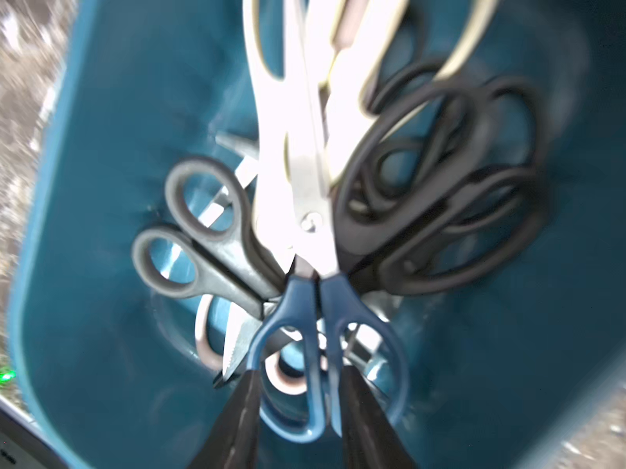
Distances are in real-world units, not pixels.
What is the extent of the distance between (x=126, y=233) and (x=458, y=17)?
16.7 cm

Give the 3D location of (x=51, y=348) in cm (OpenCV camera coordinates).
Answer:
(-10.8, 4.4, 10.1)

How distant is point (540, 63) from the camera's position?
111mm

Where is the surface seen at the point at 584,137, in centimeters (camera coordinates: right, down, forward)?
(9.9, -3.3, 10.4)

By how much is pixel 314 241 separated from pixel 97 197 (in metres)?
0.085

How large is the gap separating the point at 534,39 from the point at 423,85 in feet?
0.206

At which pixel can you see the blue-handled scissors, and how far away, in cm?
(302, 299), 9.5 cm

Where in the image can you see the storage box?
(105, 163)

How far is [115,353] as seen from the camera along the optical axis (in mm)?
123

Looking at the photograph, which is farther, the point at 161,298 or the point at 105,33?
the point at 161,298

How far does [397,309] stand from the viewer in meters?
0.131

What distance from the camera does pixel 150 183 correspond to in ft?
0.376

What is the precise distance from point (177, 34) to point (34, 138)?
133mm

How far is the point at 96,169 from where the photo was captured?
0.090 m

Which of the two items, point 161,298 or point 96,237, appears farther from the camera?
point 161,298

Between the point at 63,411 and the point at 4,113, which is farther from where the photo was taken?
the point at 4,113

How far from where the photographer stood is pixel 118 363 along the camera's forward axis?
122 millimetres

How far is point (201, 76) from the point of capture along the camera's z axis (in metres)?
0.109

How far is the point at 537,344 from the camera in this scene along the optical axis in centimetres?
8.5
